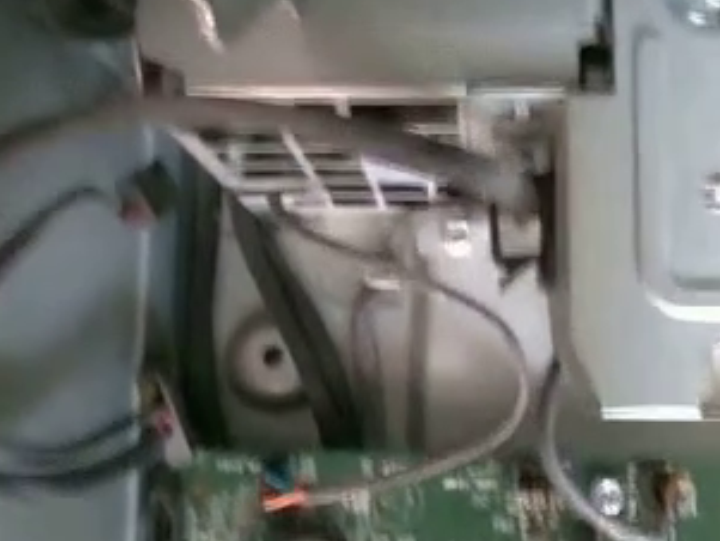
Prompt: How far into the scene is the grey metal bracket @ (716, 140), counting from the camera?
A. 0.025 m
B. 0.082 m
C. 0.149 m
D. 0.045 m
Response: C

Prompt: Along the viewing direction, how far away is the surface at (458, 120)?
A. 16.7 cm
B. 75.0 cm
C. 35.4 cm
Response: A

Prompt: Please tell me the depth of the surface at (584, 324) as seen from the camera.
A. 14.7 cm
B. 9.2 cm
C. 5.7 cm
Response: A

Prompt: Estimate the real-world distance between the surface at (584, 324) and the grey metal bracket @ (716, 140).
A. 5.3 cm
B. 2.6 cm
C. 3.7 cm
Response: C

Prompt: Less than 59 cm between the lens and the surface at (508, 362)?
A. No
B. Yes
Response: B

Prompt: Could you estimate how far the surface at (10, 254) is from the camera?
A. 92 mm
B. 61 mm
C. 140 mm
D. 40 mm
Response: C

